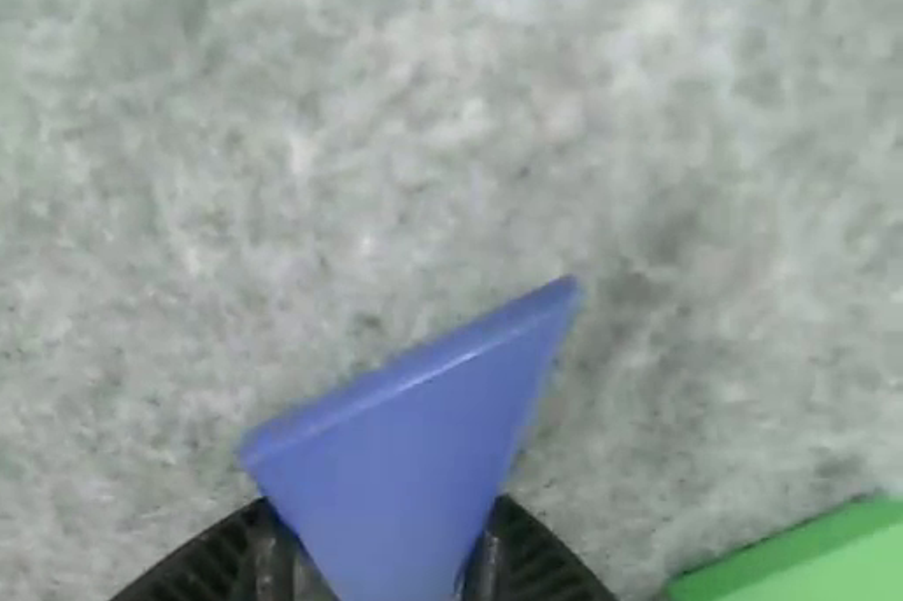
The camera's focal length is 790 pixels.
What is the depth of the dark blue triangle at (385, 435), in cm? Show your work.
Physical size ≈ 3.1 cm
Edge pixels: (311, 403), (500, 486)
Size in pixels = √((500 − 311)² + (486 − 403)²) = 206 px
Depth = focal length × physical size / size in pixels = 790 × 3.1 / 206 = 11.9 cm
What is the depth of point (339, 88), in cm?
9.4
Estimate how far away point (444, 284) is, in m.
0.10
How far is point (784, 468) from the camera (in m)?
0.12
